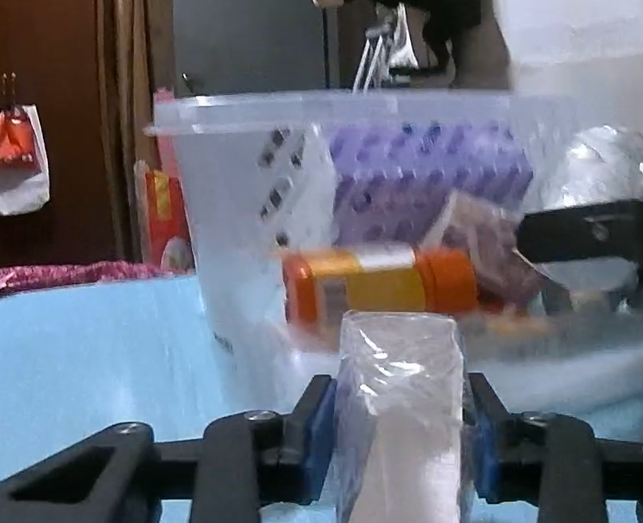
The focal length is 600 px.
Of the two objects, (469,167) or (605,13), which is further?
(605,13)

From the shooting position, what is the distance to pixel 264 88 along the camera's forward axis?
274.9cm

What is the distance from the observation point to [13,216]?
2.247 metres

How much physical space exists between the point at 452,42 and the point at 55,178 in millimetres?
1655

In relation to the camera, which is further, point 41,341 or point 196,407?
point 41,341

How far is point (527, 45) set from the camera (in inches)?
50.50

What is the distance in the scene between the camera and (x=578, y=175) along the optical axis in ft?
0.704

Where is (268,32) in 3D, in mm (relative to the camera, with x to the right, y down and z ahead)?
(-274, -1086, 2684)

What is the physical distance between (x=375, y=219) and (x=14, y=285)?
109.5 cm

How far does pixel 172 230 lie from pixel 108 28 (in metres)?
0.966

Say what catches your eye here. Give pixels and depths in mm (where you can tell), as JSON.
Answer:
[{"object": "orange bottle", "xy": [382, 287], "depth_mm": 236}, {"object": "roll", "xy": [613, 175], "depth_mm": 212}, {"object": "clear slotted basket", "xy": [238, 183]}, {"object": "blue table", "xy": [79, 367], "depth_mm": 297}, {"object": "small clear-wrapped tissue pack", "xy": [401, 478]}]

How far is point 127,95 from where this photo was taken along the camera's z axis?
2552 mm

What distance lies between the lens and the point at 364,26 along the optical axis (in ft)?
8.129

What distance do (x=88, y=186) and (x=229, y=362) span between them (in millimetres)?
2258

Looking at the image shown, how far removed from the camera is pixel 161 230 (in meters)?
2.604

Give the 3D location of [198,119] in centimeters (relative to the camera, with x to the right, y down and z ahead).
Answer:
(-5.8, -6.5, 26.7)

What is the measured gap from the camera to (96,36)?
219.7 cm

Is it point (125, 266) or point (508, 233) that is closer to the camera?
point (508, 233)
